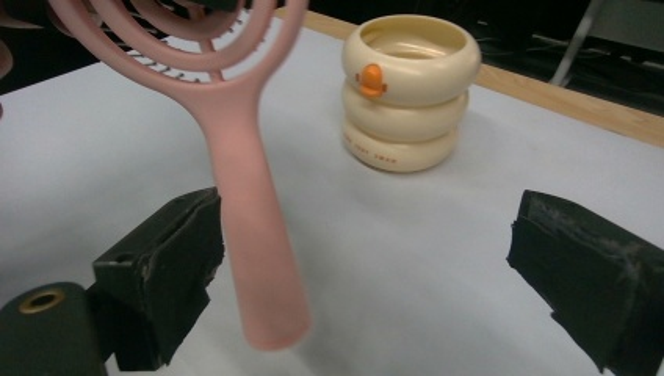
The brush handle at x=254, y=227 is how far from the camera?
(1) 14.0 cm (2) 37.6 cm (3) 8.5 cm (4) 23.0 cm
1

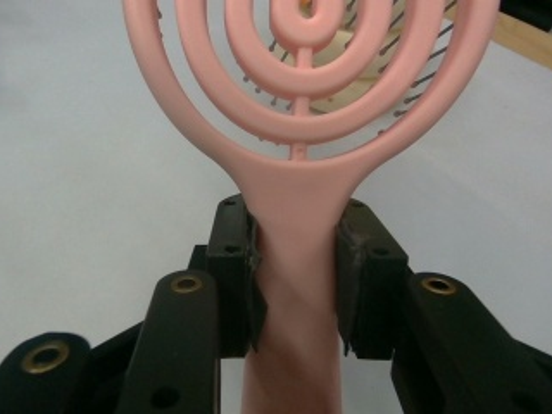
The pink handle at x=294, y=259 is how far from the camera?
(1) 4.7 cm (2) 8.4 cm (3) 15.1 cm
2

